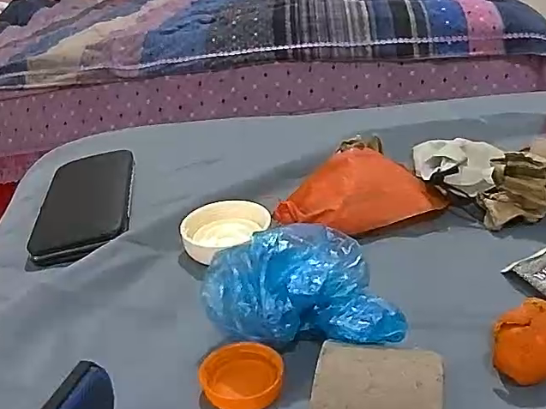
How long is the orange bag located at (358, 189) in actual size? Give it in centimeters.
10.2cm

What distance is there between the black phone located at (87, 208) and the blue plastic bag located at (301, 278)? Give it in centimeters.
22.9cm

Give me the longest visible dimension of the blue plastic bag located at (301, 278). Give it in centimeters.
8.3cm

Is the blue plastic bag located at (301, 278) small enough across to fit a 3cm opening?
nope

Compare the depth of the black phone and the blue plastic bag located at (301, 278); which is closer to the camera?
the blue plastic bag

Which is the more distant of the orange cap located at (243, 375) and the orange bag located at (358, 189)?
the orange bag

